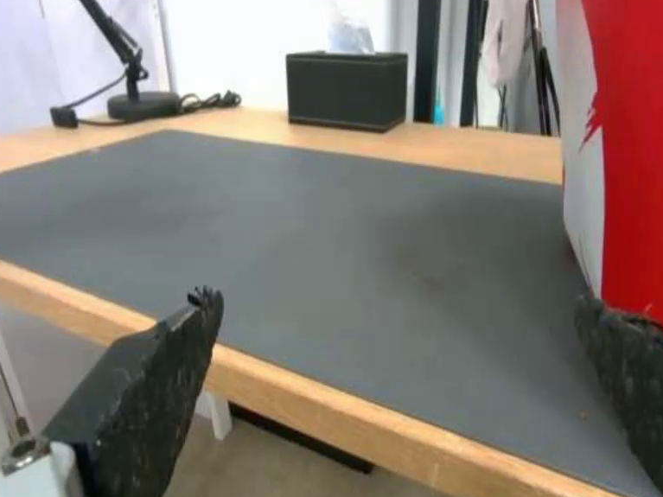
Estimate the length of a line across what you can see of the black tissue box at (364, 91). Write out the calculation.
True size: about 22.7 cm
Opposite edges: (287, 91), (406, 92)
Size in pixels = sqrt((406 - 287)^2 + (92 - 91)^2) = 119 px
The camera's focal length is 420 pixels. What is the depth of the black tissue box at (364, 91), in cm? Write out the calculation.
Distance from the camera = focal length * true size / size in pixels = 420 * 22.7 / 119 = 80.1 cm
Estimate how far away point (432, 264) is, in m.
0.370
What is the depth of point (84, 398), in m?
0.079
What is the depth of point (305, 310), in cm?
31.4
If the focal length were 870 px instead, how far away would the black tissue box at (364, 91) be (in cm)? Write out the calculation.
Distance from the camera = focal length * true size / size in pixels = 870 * 22.7 / 119 = 166.0 cm
